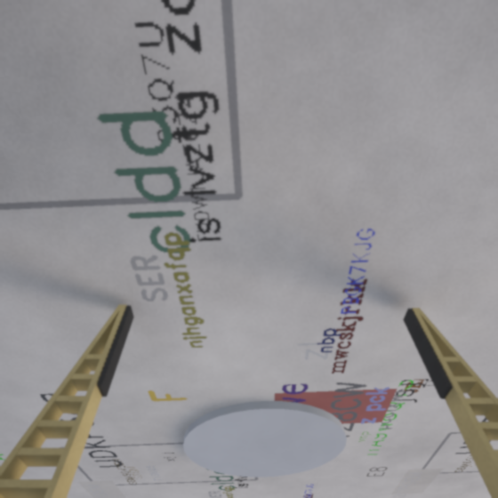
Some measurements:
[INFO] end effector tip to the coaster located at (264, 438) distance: 10 cm
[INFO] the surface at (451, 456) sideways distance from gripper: right by 12 cm
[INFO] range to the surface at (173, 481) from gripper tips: 19 cm
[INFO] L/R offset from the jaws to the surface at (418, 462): right by 11 cm
